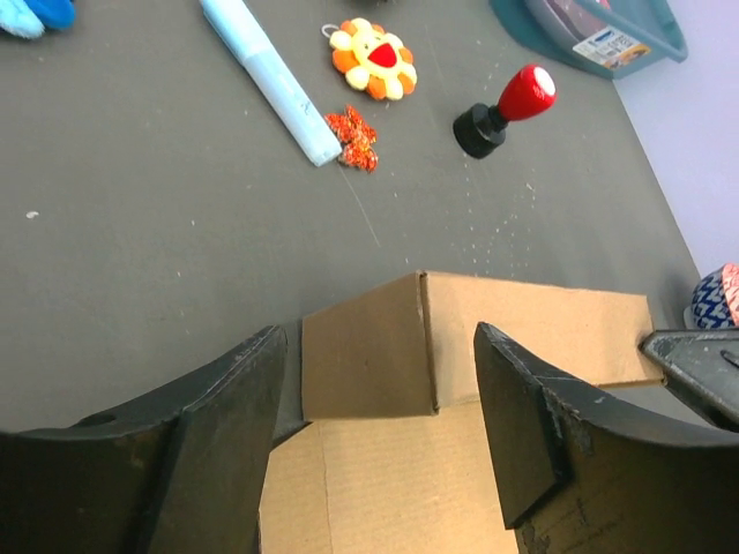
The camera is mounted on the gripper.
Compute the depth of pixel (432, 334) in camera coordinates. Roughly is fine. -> ~16 centimeters
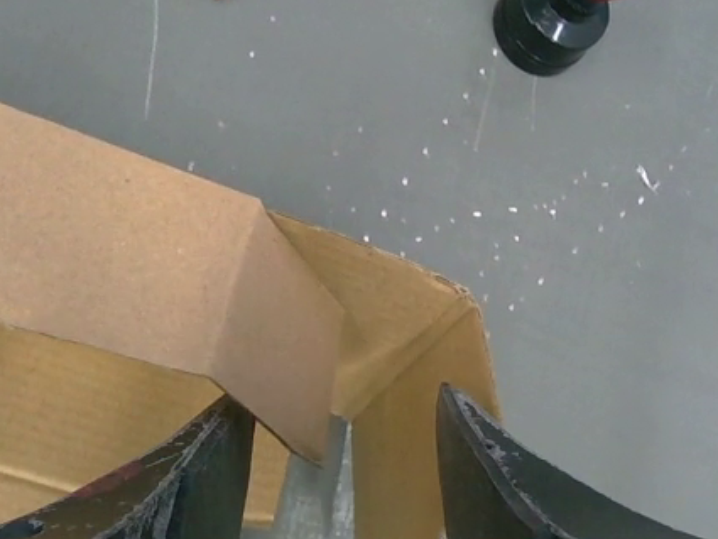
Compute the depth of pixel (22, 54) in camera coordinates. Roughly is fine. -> ~22 centimeters
